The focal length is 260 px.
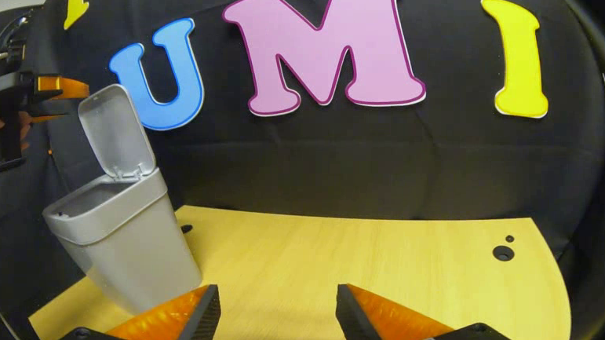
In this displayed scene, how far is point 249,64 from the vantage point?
42.9cm

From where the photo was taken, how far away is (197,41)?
42.7cm

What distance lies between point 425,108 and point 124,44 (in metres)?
0.706

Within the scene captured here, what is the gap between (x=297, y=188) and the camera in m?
0.563

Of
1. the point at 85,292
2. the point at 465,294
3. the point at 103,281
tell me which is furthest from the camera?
the point at 85,292

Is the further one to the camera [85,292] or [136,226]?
[85,292]

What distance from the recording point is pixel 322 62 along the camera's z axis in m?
0.388

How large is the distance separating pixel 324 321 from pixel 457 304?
8.87 inches

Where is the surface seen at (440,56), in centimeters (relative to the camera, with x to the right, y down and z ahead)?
(22.9, -21.0, 32.1)

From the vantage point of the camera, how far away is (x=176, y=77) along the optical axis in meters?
0.482

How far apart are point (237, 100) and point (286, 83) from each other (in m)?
0.116

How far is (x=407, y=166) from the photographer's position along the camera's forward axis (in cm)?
45.1

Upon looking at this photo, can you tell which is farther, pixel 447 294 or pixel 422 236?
pixel 422 236

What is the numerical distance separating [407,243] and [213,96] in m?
0.533

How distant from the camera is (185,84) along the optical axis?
0.486m

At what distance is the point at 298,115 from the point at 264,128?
0.081 meters

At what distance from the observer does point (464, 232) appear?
0.450 meters

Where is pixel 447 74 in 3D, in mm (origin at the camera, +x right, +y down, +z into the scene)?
(243, -180, 334)

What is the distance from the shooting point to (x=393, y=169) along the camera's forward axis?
46.3cm

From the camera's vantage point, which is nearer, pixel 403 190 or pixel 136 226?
pixel 136 226

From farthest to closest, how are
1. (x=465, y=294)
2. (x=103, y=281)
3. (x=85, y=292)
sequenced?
(x=85, y=292) > (x=465, y=294) > (x=103, y=281)

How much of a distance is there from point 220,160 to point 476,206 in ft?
1.963

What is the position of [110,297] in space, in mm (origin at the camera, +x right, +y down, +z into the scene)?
(-358, 274, 309)
